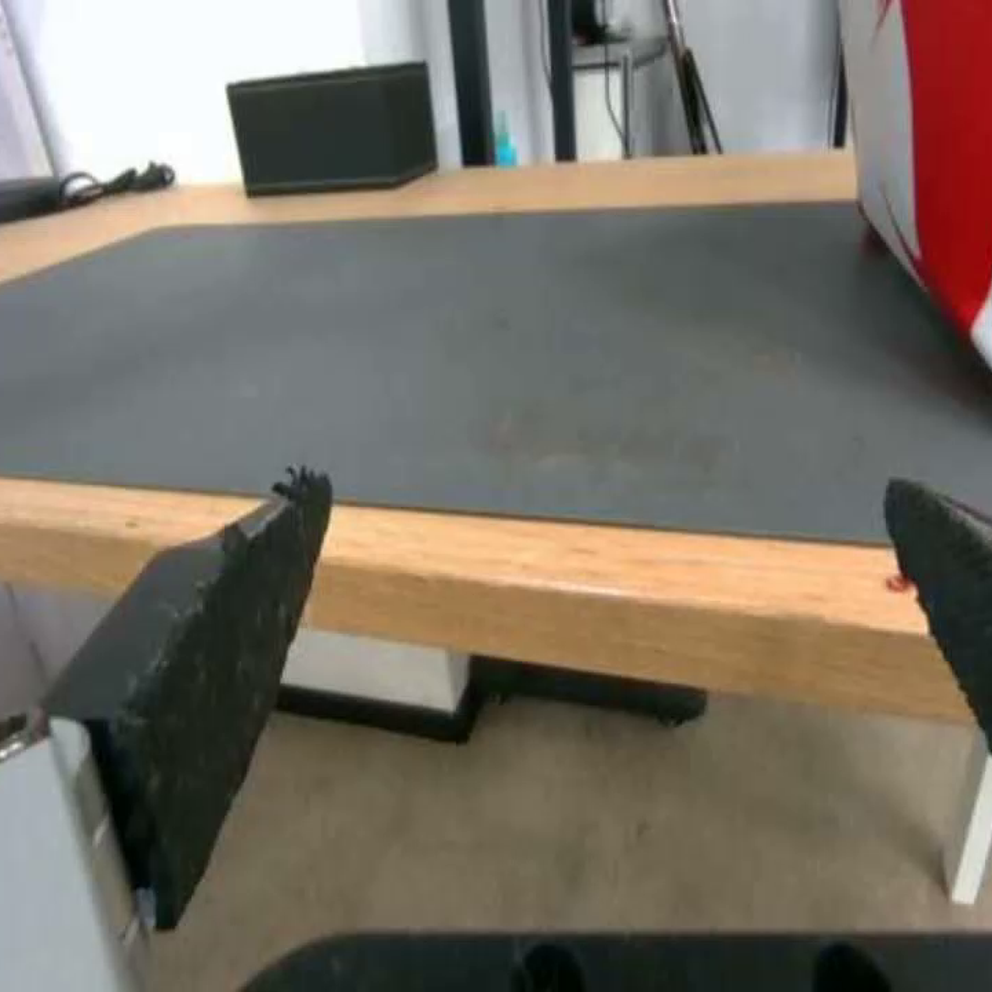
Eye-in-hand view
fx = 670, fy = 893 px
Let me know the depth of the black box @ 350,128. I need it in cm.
The range from the camera to the black box @ 350,128 is 74.1 cm.
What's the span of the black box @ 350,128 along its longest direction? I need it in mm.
The overall length of the black box @ 350,128 works out to 226 mm.
